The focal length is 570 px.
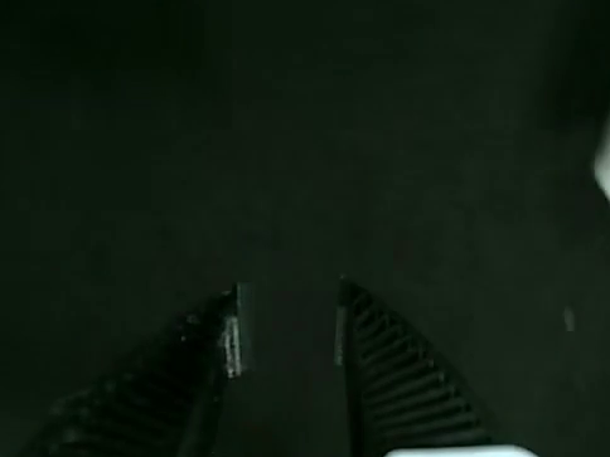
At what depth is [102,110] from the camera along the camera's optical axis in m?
0.196

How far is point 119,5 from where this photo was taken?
18.5cm

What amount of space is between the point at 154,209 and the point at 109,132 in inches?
1.21

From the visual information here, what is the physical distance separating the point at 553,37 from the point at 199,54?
115 millimetres

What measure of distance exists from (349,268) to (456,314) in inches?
1.79

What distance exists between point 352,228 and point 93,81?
102 mm

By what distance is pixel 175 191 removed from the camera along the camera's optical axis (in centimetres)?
20.5

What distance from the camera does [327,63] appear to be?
0.189 meters

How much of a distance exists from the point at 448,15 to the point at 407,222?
7.1 cm

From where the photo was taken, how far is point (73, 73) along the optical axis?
0.632ft

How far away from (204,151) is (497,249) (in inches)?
4.40

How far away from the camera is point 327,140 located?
0.648 ft

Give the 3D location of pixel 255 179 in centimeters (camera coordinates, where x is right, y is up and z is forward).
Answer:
(-1.8, 1.8, 20.3)

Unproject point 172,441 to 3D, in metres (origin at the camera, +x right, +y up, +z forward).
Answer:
(-0.020, -0.033, 0.088)

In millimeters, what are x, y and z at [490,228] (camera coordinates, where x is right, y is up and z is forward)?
(68, 0, 206)

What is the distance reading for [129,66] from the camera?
7.51 inches

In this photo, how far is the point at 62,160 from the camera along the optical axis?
0.203 m

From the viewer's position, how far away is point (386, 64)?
18.9cm
